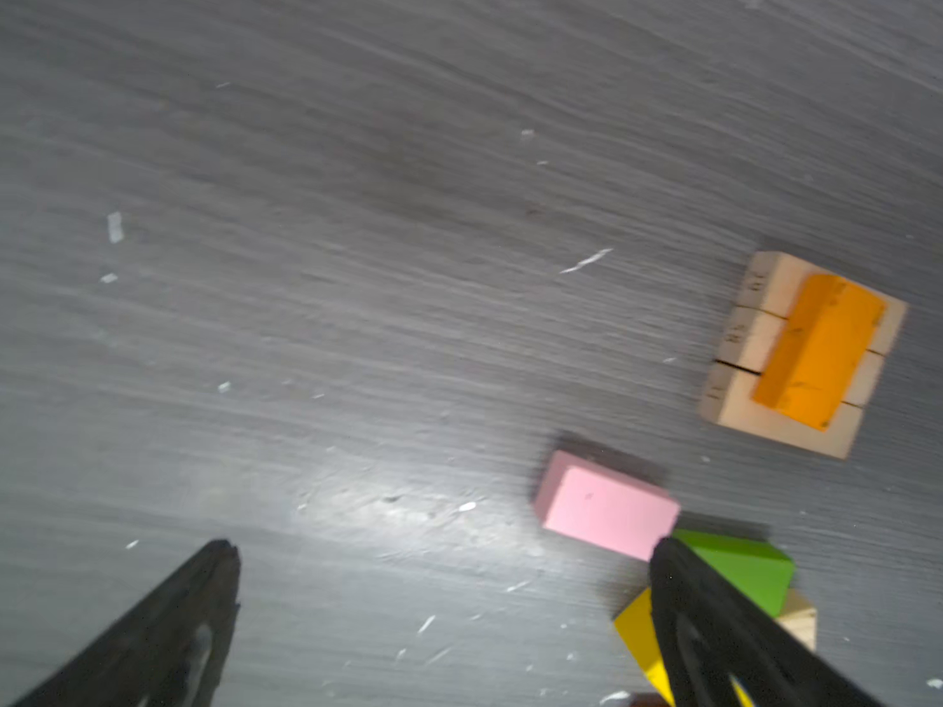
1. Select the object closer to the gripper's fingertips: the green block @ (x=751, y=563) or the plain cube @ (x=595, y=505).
the plain cube
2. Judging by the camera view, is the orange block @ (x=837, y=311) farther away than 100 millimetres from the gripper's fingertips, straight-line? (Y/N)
Y
